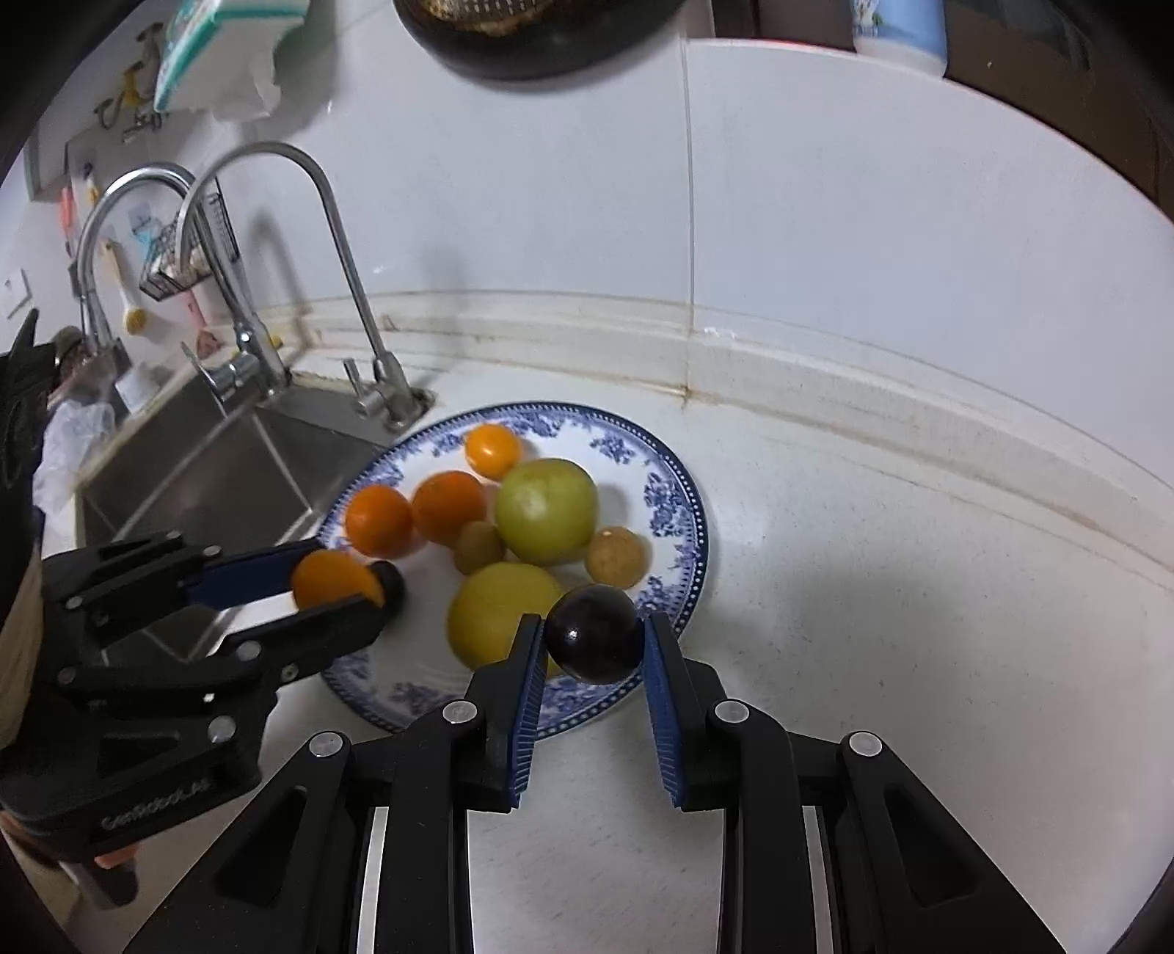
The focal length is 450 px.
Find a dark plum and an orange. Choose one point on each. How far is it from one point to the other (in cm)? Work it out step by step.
Dark plum: at (593, 630), depth ≈ 11.0 cm
Orange: at (450, 498), depth ≈ 21.8 cm
Gap in the image plane ≈ 7.9 cm
Depth gap = 21.8 − 11.0 = 10.8 cm
Straight-line distance = √(gap in the image plane² + depth gap²) = √(7.9² + 10.8²) = 13.4 cm
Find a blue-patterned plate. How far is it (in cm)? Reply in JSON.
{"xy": [409, 671], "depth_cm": 17.9}
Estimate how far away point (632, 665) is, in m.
0.113
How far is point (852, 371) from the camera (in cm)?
24.6
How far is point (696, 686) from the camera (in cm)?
8.9
